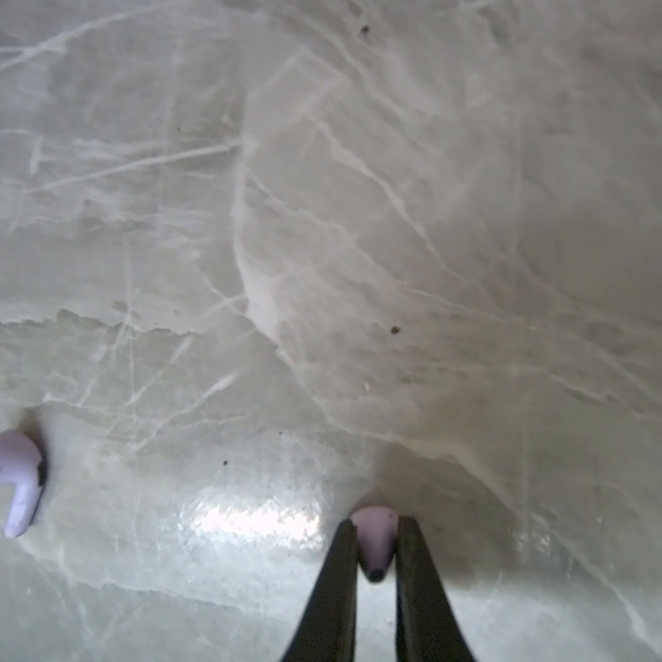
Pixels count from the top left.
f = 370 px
lateral offset of the lavender earbud at (9, 460) from the gripper fingers? (Unit: mm) Return JSON. Use signs: + is right. Answer: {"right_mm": -107}
What's the remaining forward stroke to the lavender earbud at (9, 460)? (Unit: mm) Return JSON. Answer: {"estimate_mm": 18}
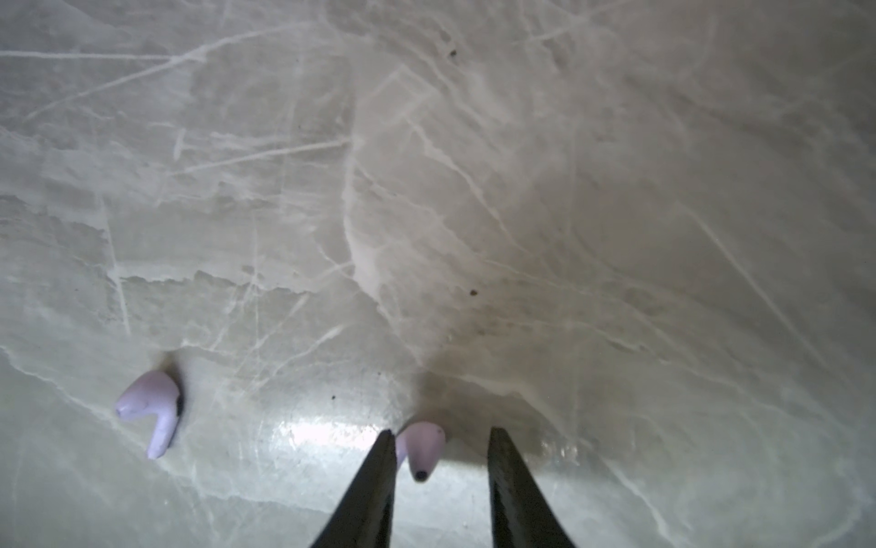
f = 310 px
lateral offset of the lavender earbud at (150, 396) from the gripper fingers? (Unit: mm) Return JSON. Positive means right. Answer: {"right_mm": -102}
What's the remaining forward stroke to the lavender earbud at (150, 396)? (Unit: mm) Return JSON. Answer: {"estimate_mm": 16}
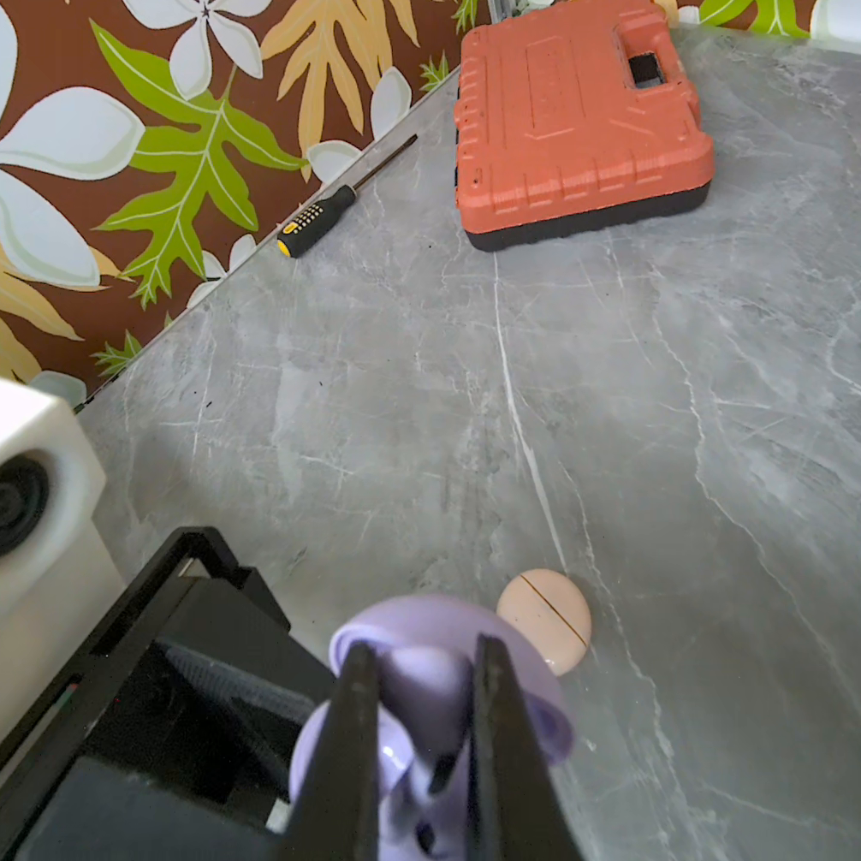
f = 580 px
lateral offset of the orange moulded plastic tool case at (585, 149) from the gripper fingers? (Unit: mm) Return JSON. Positive means right. Answer: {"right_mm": 133}
What's the remaining forward stroke to the orange moulded plastic tool case at (585, 149)? (Unit: mm) Return JSON. Answer: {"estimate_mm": 399}
